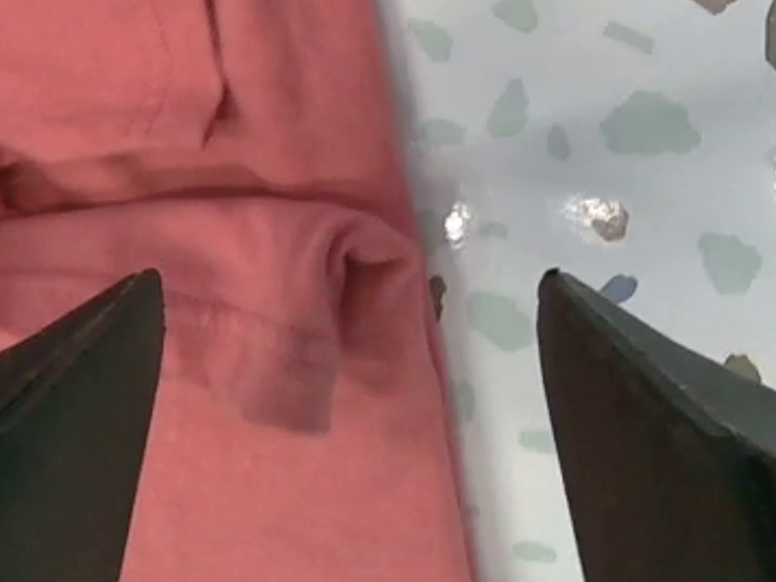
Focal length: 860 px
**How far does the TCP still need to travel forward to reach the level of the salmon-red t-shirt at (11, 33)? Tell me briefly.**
Something like 3.6 inches.

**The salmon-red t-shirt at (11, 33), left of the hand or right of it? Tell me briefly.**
Left for the salmon-red t-shirt at (11, 33).

